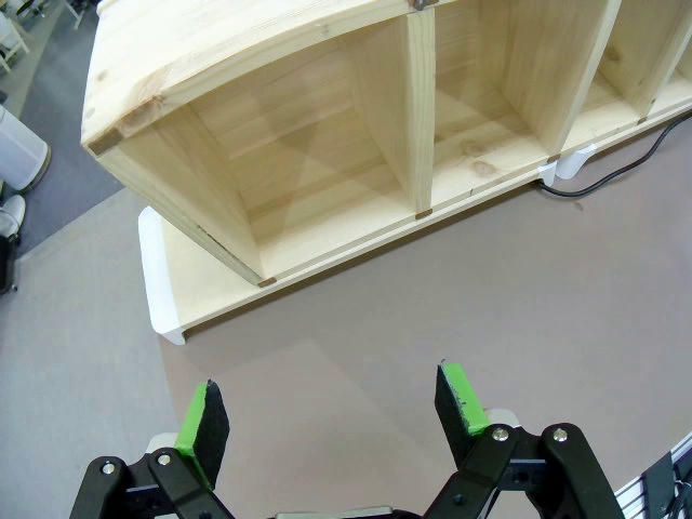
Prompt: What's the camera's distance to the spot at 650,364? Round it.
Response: Approximately 38 centimetres

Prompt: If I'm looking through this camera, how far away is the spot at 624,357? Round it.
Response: Approximately 39 centimetres

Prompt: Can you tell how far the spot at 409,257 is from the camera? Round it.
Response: Approximately 48 centimetres

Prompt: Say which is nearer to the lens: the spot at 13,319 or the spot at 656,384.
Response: The spot at 656,384

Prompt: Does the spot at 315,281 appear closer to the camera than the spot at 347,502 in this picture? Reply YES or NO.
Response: NO

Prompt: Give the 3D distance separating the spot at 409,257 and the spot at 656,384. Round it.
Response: Approximately 37 centimetres

